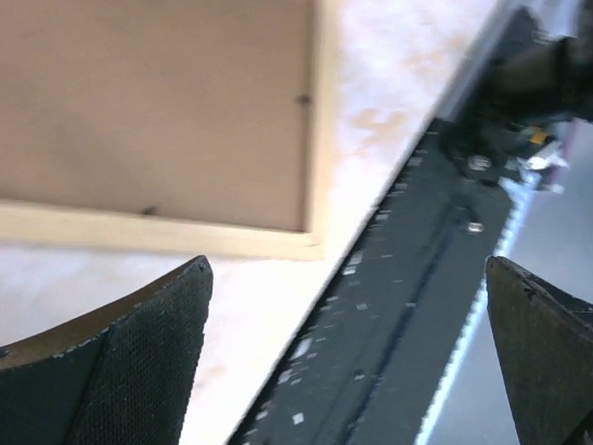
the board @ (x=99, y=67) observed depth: 232 mm.
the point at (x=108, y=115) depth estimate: 233 mm.
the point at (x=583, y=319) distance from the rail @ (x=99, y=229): 201 mm.
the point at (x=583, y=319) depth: 88 mm.
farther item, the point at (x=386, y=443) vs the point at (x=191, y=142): The point at (x=386, y=443).
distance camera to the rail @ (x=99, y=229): 225 mm.
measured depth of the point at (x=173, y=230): 244 mm.
